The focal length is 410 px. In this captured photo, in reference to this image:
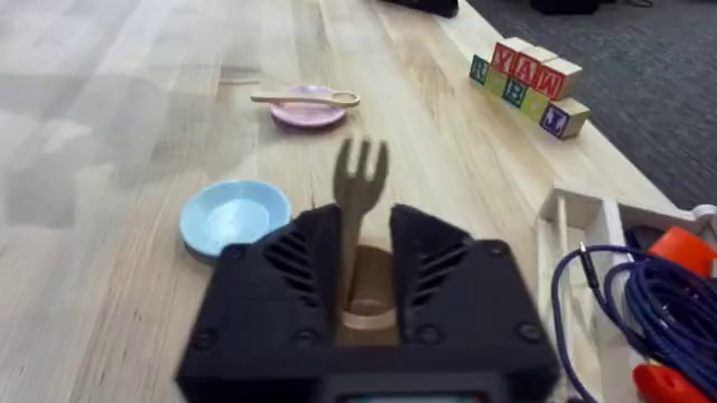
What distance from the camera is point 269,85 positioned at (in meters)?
0.471

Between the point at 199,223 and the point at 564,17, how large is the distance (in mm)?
3676

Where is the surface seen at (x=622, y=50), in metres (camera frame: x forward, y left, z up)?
(2.777, -1.756, 0.985)

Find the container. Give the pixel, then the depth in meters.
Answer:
(370,293), 0.241 meters

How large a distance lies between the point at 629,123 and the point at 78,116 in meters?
2.341

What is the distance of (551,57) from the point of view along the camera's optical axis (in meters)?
0.429

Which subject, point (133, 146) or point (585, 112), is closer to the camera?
point (133, 146)

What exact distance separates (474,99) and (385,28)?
0.229 metres

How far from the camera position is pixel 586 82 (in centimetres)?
239.2

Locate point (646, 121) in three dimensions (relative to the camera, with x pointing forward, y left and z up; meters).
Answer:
(2.097, -1.452, 0.381)

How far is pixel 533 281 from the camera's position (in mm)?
286

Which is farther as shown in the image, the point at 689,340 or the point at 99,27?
the point at 99,27

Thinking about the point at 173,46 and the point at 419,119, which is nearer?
the point at 419,119

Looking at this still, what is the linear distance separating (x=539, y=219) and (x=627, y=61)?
296.9 cm

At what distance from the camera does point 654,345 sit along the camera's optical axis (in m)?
0.202

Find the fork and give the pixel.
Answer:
(359, 202)

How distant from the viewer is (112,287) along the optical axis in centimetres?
26.1

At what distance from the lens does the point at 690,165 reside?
5.999 ft

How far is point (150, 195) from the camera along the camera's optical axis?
1.070 ft

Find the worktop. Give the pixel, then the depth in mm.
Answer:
[112, 123], 394 mm
